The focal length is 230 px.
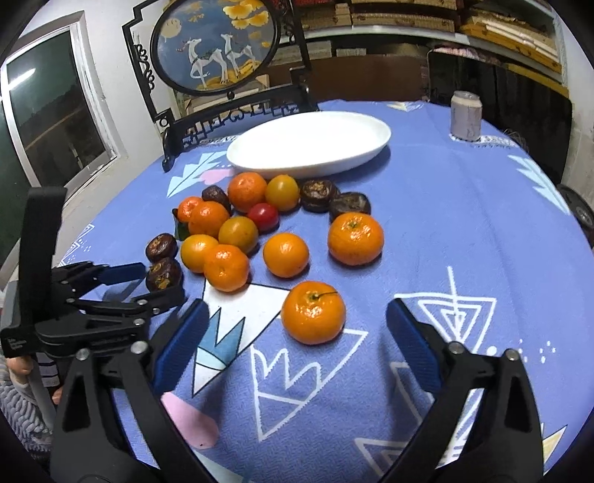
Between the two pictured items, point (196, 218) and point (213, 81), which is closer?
point (196, 218)

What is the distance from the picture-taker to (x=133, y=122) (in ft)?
3.30

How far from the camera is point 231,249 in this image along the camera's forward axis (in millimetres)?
176

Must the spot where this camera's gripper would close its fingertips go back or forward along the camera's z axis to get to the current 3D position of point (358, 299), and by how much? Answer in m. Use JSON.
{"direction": "forward", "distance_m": 0.029}

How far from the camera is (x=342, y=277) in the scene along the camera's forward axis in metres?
0.17

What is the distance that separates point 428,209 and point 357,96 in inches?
41.42

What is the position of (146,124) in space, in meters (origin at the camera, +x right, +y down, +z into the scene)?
(-0.963, -0.715, 1.100)

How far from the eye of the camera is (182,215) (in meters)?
0.23

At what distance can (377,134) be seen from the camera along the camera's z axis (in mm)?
321

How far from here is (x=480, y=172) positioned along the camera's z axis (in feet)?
0.78

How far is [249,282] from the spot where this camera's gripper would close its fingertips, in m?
0.07

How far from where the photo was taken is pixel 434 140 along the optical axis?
0.33m

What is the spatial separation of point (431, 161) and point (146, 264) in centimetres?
40.3

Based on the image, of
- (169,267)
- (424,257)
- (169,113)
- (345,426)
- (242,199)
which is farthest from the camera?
(169,113)

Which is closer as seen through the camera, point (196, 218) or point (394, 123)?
point (196, 218)

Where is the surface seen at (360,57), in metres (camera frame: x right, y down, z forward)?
(0.314, -0.884, 0.840)

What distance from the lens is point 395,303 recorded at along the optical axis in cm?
10.6

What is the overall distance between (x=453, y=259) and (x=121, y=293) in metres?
0.34

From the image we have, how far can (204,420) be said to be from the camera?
103mm

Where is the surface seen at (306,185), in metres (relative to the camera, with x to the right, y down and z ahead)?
(0.009, -0.053, 0.237)

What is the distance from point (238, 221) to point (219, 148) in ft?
1.11

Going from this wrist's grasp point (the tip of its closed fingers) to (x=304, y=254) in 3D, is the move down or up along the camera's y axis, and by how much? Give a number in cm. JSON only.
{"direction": "up", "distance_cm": 2.3}

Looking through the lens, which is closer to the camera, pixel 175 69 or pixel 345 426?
pixel 345 426

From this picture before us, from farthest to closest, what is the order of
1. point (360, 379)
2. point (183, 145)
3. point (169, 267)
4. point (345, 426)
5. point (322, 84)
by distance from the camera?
point (322, 84) > point (183, 145) > point (169, 267) > point (360, 379) > point (345, 426)

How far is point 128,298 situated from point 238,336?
14.9 centimetres

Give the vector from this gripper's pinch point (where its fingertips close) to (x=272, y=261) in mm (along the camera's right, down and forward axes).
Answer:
(-20, -17, 42)

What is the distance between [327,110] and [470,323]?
571 mm
